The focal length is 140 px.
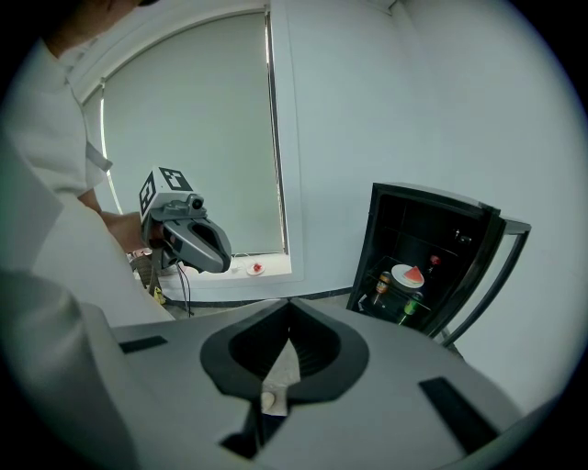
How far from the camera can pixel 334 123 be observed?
0.66m

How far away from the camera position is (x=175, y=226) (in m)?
0.15

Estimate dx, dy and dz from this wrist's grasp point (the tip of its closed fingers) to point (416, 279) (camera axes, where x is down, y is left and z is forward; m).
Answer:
(0.141, -0.516, 0.344)

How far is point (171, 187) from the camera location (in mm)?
172

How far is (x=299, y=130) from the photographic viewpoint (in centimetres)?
65.8

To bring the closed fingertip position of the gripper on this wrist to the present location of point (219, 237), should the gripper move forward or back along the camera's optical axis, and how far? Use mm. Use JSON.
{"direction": "forward", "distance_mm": 89}

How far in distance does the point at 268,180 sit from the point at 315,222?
422mm

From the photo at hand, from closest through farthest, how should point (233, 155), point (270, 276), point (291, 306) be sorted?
point (291, 306), point (233, 155), point (270, 276)

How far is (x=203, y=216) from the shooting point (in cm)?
21.4

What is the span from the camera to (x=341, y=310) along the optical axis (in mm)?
79

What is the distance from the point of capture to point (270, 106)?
2.220ft

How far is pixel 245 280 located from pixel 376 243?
3.181 feet

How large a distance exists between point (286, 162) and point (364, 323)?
2.622 feet

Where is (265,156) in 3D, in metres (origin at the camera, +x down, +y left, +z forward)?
(-0.493, 0.182, 0.817)

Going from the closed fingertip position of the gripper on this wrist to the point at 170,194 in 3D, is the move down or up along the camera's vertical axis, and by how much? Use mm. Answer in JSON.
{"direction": "up", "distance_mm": 113}

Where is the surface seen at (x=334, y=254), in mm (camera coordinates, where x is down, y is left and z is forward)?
(168, -314, 1044)

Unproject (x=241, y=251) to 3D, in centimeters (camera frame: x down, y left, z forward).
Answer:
(15.3, 44.9, 112.5)

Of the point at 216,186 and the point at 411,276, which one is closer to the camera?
the point at 411,276

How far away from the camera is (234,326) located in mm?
62

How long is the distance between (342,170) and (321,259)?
0.65m

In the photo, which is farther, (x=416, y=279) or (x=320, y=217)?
(x=320, y=217)

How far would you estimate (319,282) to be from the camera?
3.819 ft

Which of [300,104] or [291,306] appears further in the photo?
[300,104]

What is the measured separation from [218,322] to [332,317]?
6.5 cm

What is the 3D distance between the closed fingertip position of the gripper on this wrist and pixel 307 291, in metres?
1.20

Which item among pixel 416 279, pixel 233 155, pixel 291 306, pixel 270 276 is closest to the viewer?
pixel 291 306

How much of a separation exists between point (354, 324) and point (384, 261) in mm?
766
